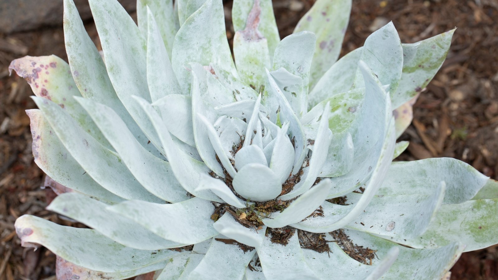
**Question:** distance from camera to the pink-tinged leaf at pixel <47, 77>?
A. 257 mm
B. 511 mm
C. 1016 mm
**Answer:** B. 511 mm

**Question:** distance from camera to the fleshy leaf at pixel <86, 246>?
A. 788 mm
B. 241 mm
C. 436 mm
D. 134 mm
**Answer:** C. 436 mm

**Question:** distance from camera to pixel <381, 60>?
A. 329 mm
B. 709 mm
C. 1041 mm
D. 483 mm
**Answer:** D. 483 mm

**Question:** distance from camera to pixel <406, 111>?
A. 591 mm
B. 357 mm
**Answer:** A. 591 mm

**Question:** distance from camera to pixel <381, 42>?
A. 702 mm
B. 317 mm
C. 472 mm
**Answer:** C. 472 mm

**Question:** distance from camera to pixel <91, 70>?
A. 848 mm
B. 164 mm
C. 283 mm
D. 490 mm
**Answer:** D. 490 mm

